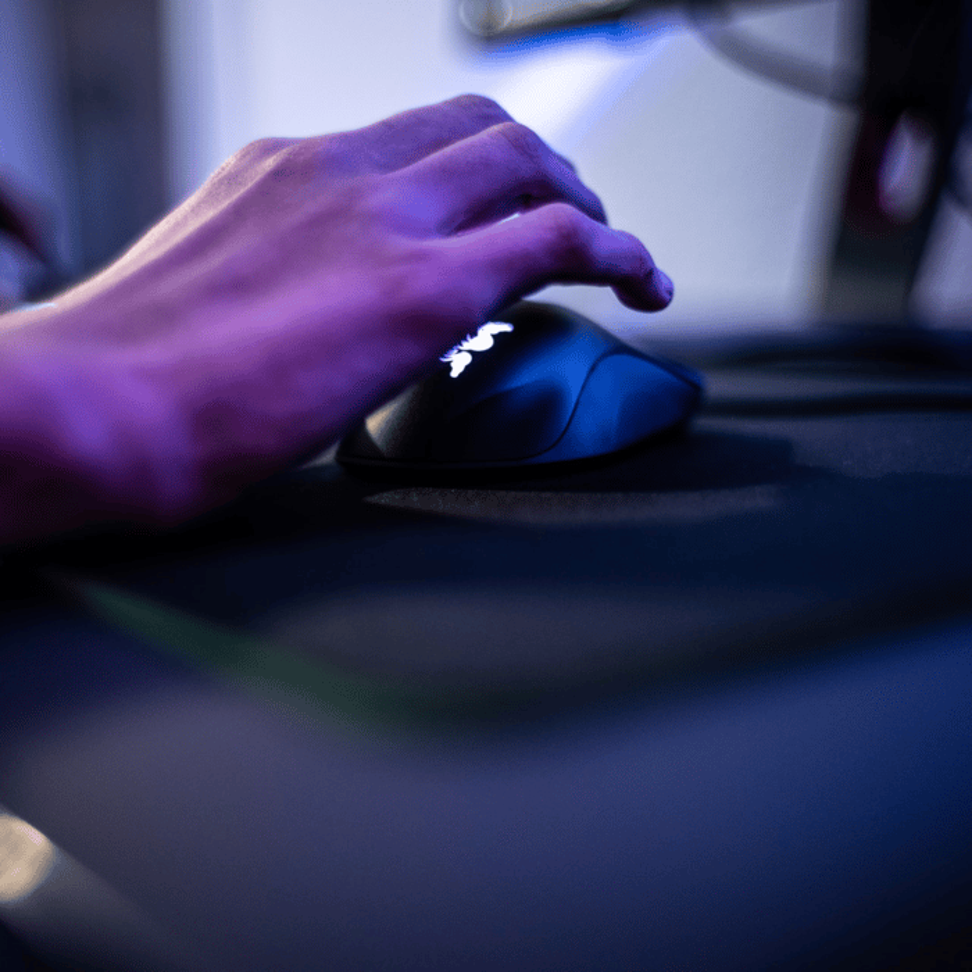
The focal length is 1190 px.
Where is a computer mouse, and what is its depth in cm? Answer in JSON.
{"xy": [525, 399], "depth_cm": 37.2}
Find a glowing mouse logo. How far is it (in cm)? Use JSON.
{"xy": [472, 345], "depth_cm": 38.3}
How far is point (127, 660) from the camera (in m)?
0.282
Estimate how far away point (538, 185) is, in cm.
39.9
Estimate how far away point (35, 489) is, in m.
0.293
